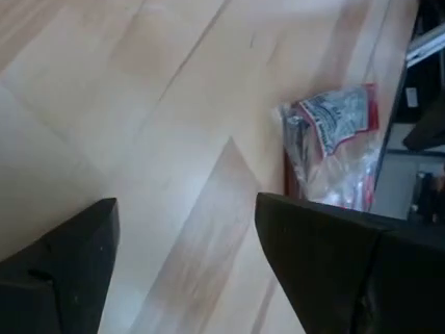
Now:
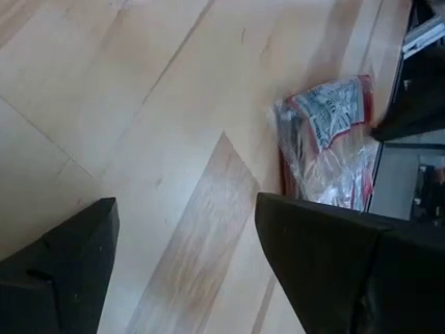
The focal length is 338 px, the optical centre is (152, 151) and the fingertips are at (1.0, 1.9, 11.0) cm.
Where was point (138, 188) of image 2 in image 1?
[147, 190]
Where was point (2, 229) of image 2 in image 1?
[10, 230]
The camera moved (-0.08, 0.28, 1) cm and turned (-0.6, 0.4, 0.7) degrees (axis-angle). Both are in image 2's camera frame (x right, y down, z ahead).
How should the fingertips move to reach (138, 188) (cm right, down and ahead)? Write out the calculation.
Match in image 1: (147, 190)
Lens distortion: small
With the camera's turn undone = (147, 190) rotated by (0.6, -0.4, -0.7) degrees = (145, 186)
Shift in x = 145 − 138 = 7 px, too small to triangulate
Estimated depth ≈ 12.0 cm
Right of the camera = (x − centre x) × depth / focal length = (138 − 152) × 12.0 / 338 = -0.5 cm
Down from the camera = (y − centre y) × depth / focal length = (188 − 151) × 12.0 / 338 = 1.3 cm
From the fingertips = (right, down, depth) − fingertips = (-0.5, 1.3, 12.0) − (1.0, 1.9, 11.0) = (-1.5, -0.6, 1.0) cm
Between the fingers? maybe
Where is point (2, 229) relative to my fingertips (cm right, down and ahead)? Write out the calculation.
Match in image 1: (10, 230)
Lens distortion: small
With the camera's turn undone = (10, 230) rotated by (0.6, -0.4, -0.7) degrees = (9, 228)
Shift in x = 9 − 2 = 7 px, too small to triangulate
Estimated depth ≈ 9.1 cm
Right of the camera = (x − centre x) × depth / focal length = (2 − 152) × 9.1 / 338 = -4.0 cm
Down from the camera = (y − centre y) × depth / focal length = (229 − 151) × 9.1 / 338 = 2.1 cm
From the fingertips = (right, down, depth) − fingertips = (-4.0, 2.1, 9.1) − (1.0, 1.9, 11.0) = (-5.0, 0.2, -1.9) cm
Between the fingers? no
